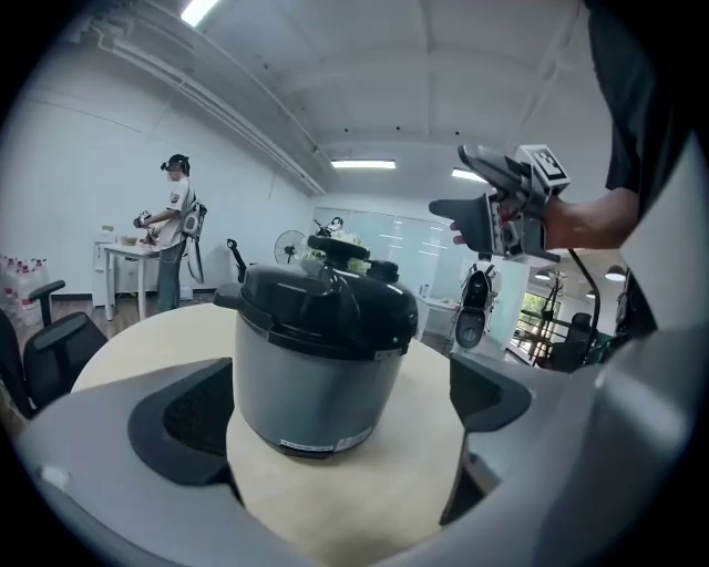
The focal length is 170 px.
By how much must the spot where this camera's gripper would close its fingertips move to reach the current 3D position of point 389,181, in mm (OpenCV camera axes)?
(964, -2630, 3743)

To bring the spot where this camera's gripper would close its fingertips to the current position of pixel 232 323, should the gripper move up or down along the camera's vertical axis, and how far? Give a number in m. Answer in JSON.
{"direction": "down", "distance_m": 0.093}

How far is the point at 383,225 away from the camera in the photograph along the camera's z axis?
12.905ft

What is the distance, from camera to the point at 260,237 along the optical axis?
3.284 m

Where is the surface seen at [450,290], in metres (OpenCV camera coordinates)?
(2.241, 0.221, 3.454)

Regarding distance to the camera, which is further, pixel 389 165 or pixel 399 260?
pixel 399 260

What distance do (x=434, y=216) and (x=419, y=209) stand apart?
0.401 metres

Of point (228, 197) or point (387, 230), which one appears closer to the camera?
point (228, 197)

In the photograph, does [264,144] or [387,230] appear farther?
[387,230]

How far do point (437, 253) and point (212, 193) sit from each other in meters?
4.579

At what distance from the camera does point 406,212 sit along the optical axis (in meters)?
3.755

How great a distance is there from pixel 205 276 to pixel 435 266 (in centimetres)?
461.5

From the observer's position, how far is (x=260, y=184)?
2.918 m

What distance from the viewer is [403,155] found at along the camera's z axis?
316.3 centimetres

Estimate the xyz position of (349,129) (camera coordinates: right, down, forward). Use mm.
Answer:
(-43, -3230, 2801)

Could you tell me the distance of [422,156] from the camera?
302.1cm

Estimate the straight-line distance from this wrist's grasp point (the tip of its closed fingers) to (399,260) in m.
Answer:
3.914

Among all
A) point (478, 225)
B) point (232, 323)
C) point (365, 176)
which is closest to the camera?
point (478, 225)

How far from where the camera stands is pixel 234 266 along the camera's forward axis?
2835 millimetres

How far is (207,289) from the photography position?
2.400m

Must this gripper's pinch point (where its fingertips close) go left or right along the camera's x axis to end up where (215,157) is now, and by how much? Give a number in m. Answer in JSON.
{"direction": "left", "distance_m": 2.250}

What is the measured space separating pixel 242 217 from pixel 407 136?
356.2cm

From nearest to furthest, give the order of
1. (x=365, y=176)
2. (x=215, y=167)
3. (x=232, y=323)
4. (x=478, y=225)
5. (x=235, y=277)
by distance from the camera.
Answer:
(x=478, y=225) → (x=232, y=323) → (x=215, y=167) → (x=235, y=277) → (x=365, y=176)

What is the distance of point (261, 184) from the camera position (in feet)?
9.680

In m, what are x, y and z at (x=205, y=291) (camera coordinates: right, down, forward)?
(-2.555, 0.190, 2.363)

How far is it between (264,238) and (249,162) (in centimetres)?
161.4

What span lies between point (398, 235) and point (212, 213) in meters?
3.818
